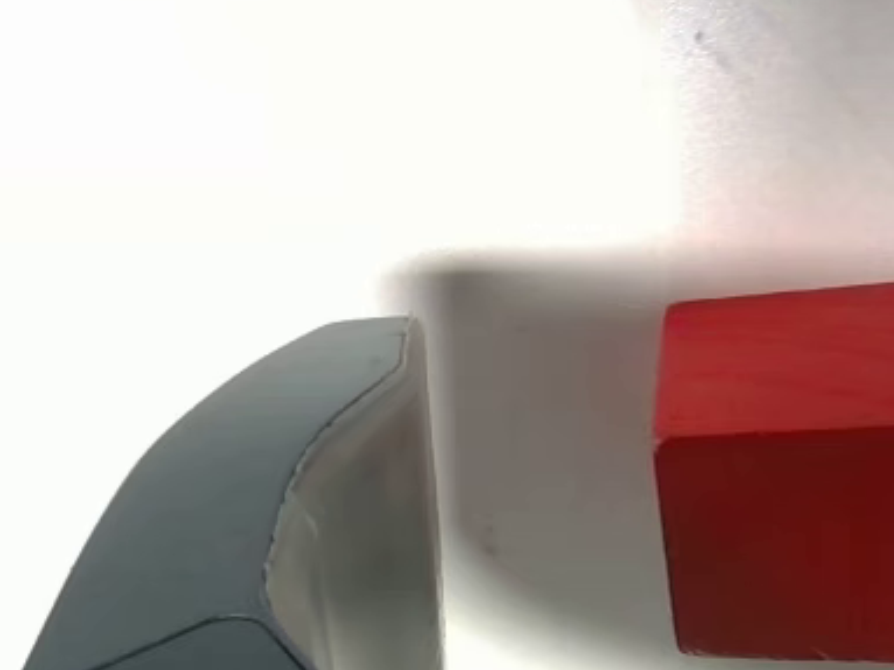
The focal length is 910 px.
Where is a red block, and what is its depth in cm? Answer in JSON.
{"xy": [825, 416], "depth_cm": 11.3}
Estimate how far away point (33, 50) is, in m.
0.155
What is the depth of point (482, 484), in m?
0.180
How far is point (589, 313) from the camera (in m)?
0.154
